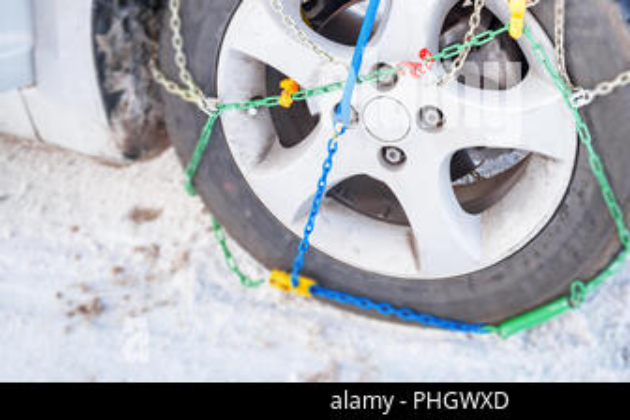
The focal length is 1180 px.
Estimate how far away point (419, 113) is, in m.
1.433
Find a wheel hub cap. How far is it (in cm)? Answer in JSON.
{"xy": [387, 119], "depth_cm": 144.4}
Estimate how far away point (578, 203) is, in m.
1.444
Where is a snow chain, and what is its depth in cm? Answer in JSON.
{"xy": [420, 68], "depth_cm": 140.9}
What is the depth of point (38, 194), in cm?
182.6
